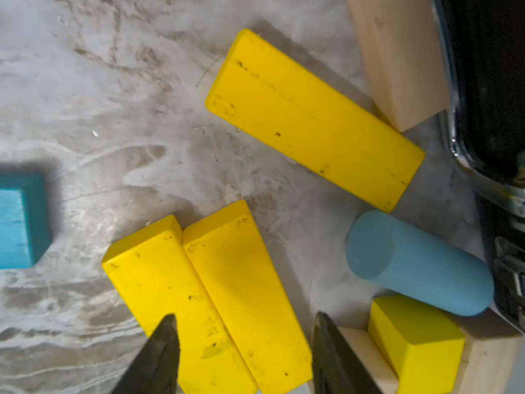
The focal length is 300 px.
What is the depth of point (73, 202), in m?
0.12
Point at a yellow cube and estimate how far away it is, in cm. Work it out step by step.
Pixel: (419, 342)
Edge pixels: (384, 358), (456, 325)
Size in pixels = √((456 − 384)² + (358 − 325)²) = 79 px
Actual size ≈ 3.6 cm
Depth = focal length × actual size / size in pixels = 300 × 3.6 / 79 = 13.7 cm
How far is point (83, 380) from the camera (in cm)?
13.9
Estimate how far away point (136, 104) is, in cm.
11.4
